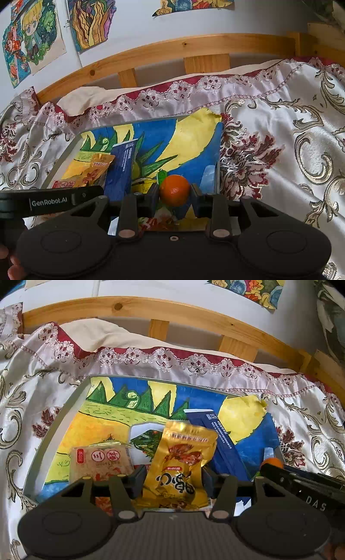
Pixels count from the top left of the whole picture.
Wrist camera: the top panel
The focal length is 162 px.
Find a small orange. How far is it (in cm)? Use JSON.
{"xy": [175, 190], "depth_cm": 13.4}
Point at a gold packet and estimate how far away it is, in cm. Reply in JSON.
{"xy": [97, 170], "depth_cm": 20.4}
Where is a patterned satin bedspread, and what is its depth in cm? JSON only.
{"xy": [280, 140], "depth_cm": 19.7}
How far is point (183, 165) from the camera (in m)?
0.248
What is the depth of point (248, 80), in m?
0.302
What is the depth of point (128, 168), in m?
0.195
